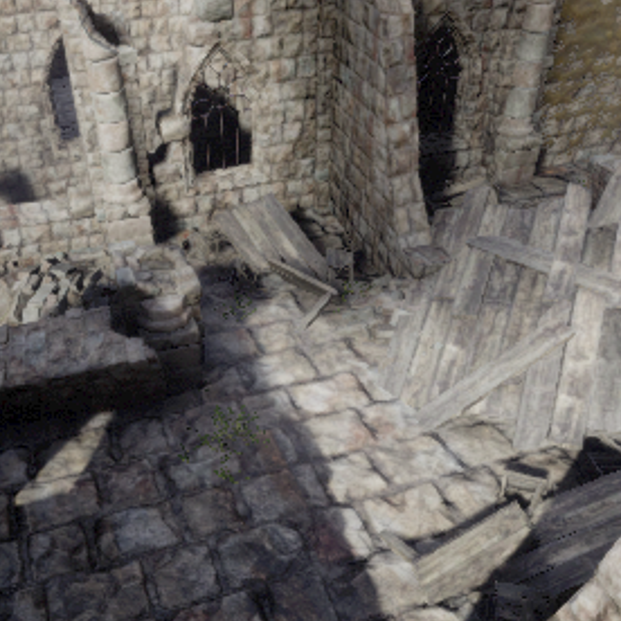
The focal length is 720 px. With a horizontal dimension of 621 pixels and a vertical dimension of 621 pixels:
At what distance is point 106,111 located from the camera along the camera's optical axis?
1480cm

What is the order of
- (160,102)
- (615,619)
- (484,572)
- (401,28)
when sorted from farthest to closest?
(160,102)
(401,28)
(484,572)
(615,619)

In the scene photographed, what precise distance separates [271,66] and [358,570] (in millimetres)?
11106

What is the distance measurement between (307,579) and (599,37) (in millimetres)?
15604

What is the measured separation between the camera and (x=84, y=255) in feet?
54.2

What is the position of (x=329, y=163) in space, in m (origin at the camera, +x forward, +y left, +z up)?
(17.81, -0.36, 3.47)

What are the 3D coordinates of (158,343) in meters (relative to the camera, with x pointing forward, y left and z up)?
(12.02, 2.62, -0.58)

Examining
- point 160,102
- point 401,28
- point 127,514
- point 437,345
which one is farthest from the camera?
point 160,102

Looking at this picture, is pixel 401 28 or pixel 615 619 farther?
pixel 401 28

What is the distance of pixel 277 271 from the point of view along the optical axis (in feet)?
50.8

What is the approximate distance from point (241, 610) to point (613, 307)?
809 cm

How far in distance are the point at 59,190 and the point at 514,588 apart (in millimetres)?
15692

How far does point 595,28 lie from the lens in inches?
741

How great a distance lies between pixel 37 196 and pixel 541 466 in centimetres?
1470

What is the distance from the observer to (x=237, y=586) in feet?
30.9

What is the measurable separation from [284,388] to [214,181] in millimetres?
6551

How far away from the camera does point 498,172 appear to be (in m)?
19.4

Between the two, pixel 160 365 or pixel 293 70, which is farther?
pixel 293 70

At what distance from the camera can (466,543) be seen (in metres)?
9.60

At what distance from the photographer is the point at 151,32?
18564mm

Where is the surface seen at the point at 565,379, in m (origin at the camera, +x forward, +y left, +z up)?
(12.08, -4.06, -1.16)

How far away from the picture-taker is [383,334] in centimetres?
1388

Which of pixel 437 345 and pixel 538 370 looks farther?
pixel 437 345
